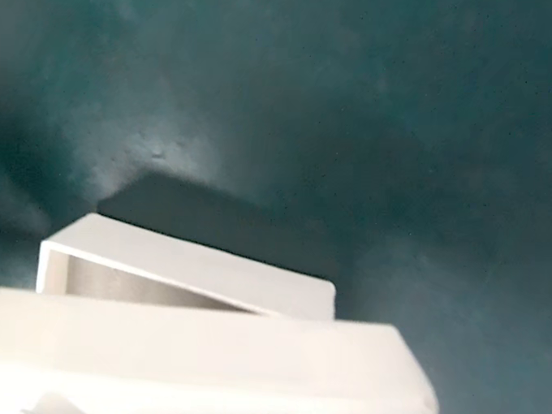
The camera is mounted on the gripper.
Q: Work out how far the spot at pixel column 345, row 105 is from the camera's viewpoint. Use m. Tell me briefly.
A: The spot at pixel column 345, row 105 sits about 0.148 m away.
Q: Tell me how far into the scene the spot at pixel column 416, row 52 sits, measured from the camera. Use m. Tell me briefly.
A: Roughly 0.145 m.
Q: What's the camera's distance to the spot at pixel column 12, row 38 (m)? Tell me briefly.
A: It's 0.150 m away.
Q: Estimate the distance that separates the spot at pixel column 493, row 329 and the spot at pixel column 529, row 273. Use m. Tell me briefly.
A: 0.016 m
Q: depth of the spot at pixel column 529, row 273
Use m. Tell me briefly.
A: I'd say 0.152 m.
